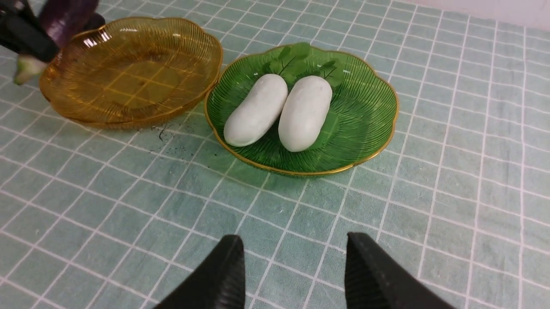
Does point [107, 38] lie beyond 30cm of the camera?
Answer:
yes
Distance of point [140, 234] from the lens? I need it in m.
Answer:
about 0.427m
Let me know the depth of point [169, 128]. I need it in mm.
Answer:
about 531mm
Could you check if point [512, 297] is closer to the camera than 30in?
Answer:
yes
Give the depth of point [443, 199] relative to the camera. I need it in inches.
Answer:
about 18.2in
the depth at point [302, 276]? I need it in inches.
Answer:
about 15.6in
